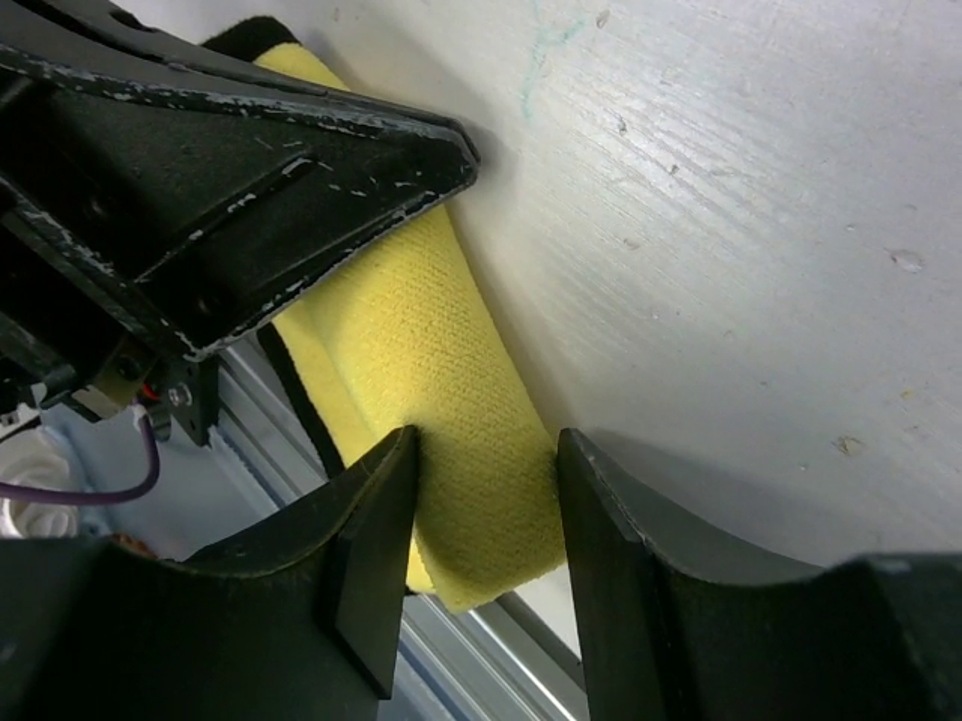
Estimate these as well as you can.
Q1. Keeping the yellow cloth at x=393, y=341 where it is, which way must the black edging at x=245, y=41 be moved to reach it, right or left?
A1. Right.

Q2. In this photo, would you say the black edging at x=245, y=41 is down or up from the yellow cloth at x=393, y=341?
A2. Up.

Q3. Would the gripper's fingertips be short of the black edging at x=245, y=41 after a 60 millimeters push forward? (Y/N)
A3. Y.

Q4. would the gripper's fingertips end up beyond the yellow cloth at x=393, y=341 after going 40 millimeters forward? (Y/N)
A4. Y.

